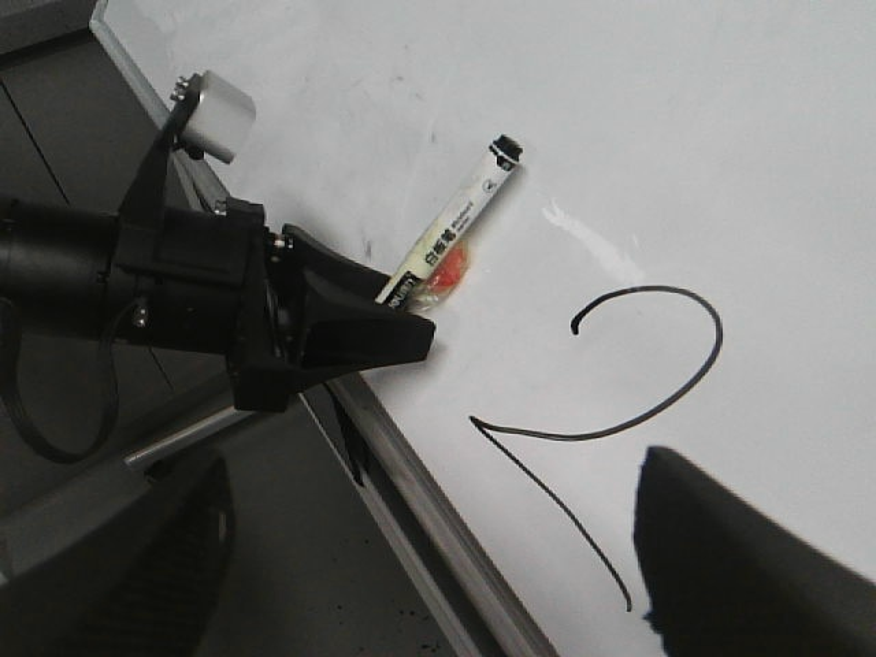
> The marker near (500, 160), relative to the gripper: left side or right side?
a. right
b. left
a
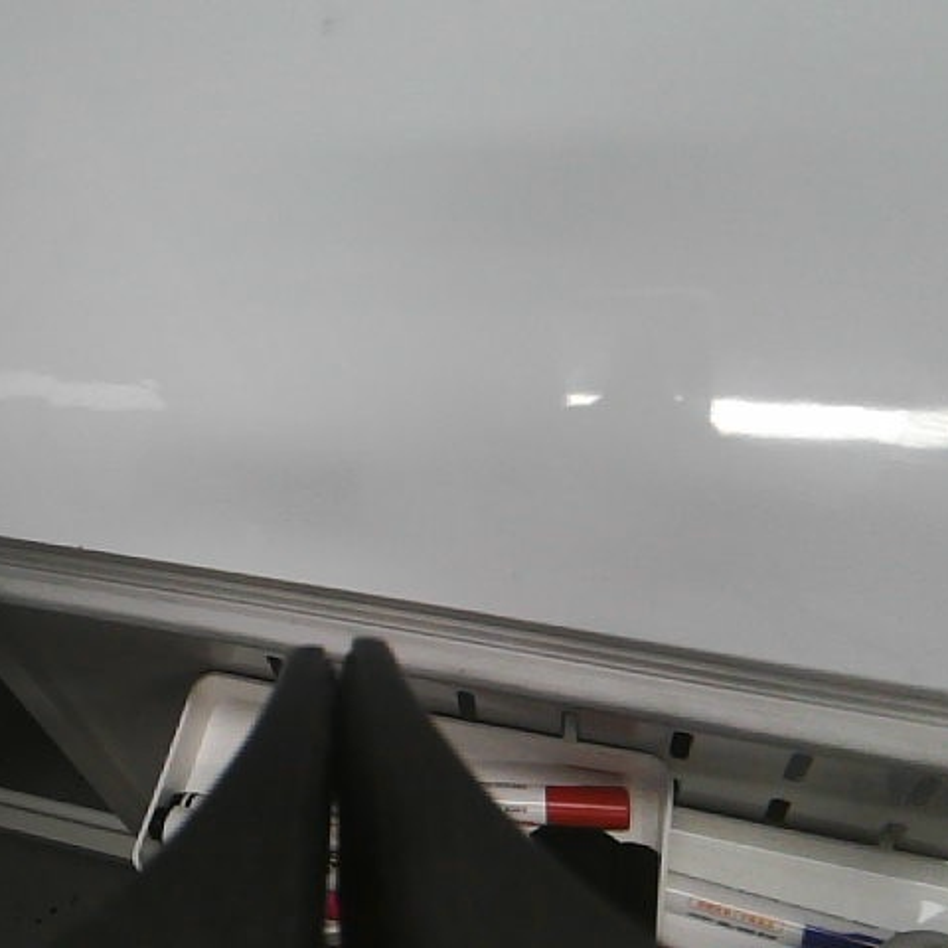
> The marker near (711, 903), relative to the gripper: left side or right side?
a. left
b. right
b
